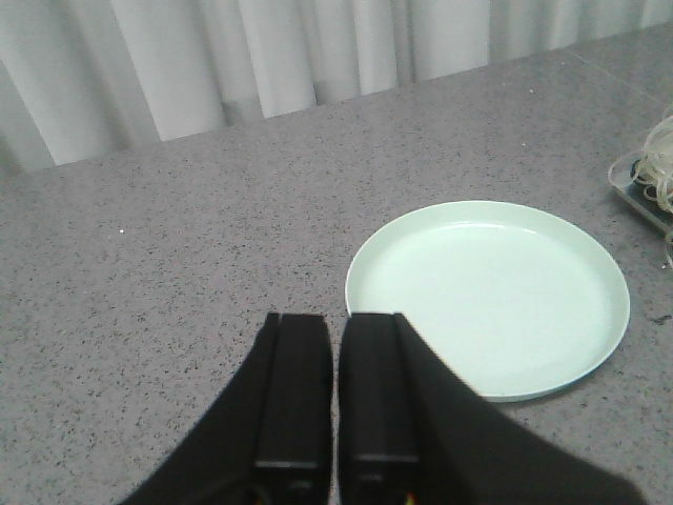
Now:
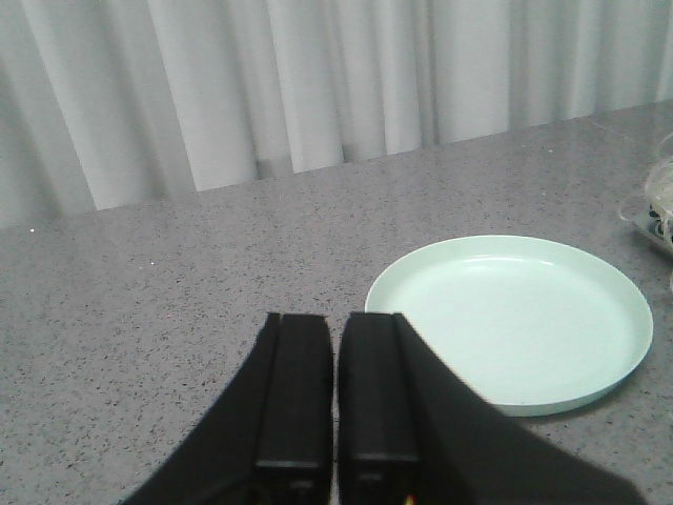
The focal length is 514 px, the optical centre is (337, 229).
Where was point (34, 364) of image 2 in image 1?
[9, 351]
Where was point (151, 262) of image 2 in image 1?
[120, 230]
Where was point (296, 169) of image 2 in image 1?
[266, 114]
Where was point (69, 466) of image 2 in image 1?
[58, 464]
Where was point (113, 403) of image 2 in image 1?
[95, 394]
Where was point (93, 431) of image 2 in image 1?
[78, 425]
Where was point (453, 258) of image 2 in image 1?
[433, 224]
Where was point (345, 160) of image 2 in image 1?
[317, 101]
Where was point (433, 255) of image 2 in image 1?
[413, 222]
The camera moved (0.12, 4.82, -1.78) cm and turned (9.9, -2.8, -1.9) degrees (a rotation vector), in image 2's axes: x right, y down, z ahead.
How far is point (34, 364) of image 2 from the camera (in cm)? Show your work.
Match in image 1: (9, 351)
Lens distortion: small
With the camera's turn undone = (9, 351) rotated by (-9.9, 2.8, 1.9) degrees = (21, 433)
Parallax in y = 433 - 364 = 69 px
Pixels from centre = 433 - 229 = 204 px
Depth = (focal length × move down - pixels from centre × move ahead) / parallax = (514 × 4.82 - 204 × (-1.78)) / 69 = (2477.48 - (-363.12)) / 69 = 2840.6 / 69 = 41.2 cm
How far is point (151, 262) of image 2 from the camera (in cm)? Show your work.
Match in image 1: (120, 230)
Lens distortion: small
With the camera's turn undone = (120, 230) rotated by (-9.9, 2.8, 1.9) degrees = (145, 312)
Parallax in y = 312 - 262 = 50 px
Pixels from centre = 312 - 229 = 83 px
Depth = (focal length × move down - pixels from centre × move ahead) / parallax = (514 × 4.82 - 83 × (-1.78)) / 50 = (2477.48 - (-147.74)) / 50 = 2625.22 / 50 = 52.5 cm
